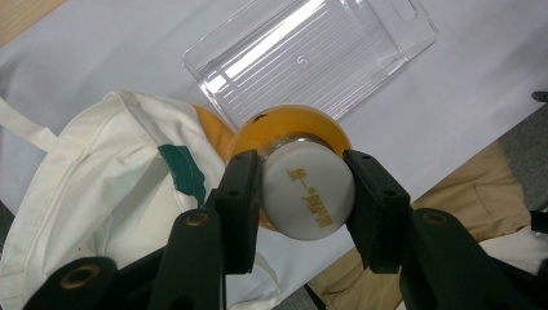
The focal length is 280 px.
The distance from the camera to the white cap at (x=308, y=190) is 9 centimeters.
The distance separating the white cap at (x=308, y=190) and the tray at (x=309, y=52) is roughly 33 centimeters.
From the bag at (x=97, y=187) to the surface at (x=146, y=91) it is 14 centimeters.
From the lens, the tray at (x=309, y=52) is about 38 centimeters away.
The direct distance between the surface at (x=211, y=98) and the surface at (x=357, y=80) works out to 20 centimeters.
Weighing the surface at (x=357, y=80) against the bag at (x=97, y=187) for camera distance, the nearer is the bag at (x=97, y=187).
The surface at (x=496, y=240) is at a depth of 48 centimeters.
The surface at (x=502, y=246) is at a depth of 47 centimeters.
